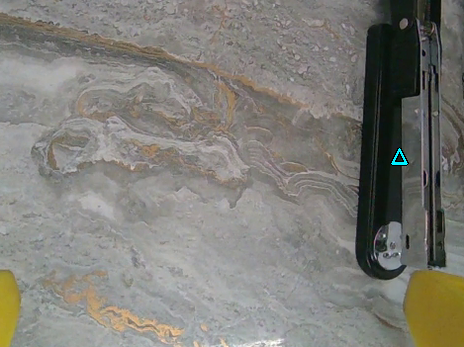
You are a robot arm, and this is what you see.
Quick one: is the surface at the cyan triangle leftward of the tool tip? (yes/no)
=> No.
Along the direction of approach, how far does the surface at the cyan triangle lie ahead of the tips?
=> 13 cm.
